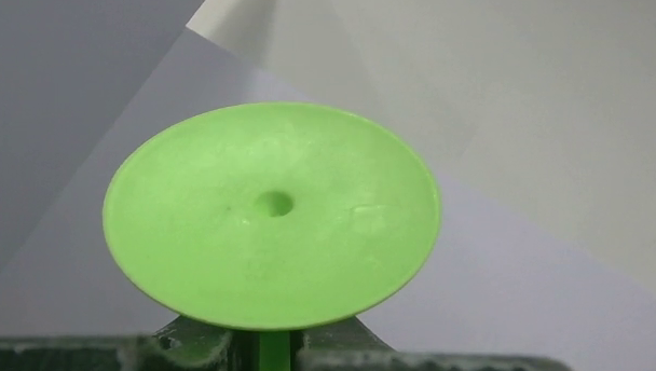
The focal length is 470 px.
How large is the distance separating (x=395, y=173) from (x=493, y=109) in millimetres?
814

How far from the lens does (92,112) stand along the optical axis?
74.1cm

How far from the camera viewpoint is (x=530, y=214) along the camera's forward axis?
0.797 m

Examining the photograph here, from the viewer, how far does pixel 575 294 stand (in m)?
0.715

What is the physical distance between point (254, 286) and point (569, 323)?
738 millimetres

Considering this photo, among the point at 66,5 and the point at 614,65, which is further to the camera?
the point at 614,65

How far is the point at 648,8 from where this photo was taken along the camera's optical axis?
926mm

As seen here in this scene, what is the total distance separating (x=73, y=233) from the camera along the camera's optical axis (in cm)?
74.3

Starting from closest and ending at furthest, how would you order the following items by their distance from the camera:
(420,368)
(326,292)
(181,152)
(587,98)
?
1. (420,368)
2. (326,292)
3. (181,152)
4. (587,98)

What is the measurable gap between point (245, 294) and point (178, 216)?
27mm

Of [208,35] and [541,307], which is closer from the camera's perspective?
[541,307]

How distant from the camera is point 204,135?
0.122 metres

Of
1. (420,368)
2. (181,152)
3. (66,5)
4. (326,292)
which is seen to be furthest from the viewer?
(66,5)

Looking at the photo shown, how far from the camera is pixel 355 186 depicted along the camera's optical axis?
0.110 m

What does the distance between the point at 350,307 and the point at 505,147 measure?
2.681 ft

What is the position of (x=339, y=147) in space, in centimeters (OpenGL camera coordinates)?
(0.3, 1.0, -11.9)

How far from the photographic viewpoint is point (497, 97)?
87.1 centimetres

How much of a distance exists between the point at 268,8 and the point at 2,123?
20.87 inches

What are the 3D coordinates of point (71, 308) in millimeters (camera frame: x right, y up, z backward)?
(-405, -195, -702)

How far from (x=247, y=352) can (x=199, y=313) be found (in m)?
0.018

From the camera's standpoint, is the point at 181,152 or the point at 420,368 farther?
the point at 181,152

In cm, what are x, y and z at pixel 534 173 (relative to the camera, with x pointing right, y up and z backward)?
(35.6, 2.0, -82.3)

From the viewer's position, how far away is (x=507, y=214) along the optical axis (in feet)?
2.485
